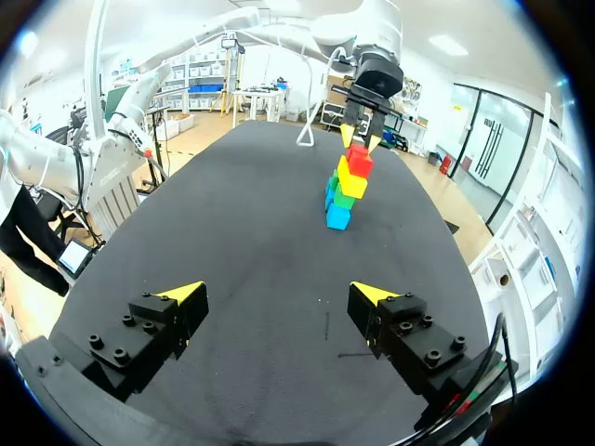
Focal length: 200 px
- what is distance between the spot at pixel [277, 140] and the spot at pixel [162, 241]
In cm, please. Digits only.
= 47.3
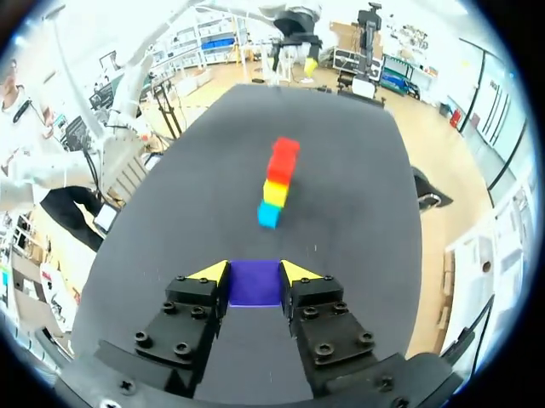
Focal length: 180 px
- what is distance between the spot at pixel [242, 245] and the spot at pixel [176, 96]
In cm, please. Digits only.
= 340.5
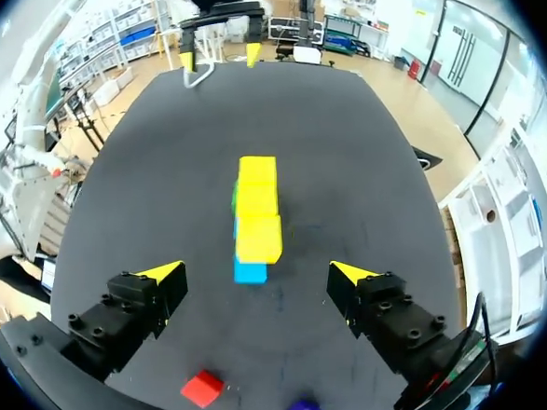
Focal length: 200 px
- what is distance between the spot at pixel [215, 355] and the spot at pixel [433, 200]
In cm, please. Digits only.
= 40.1
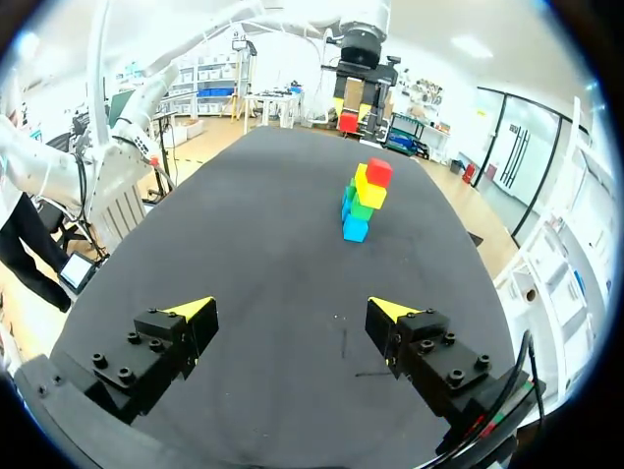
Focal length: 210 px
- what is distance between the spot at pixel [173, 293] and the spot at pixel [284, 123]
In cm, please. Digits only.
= 306.4
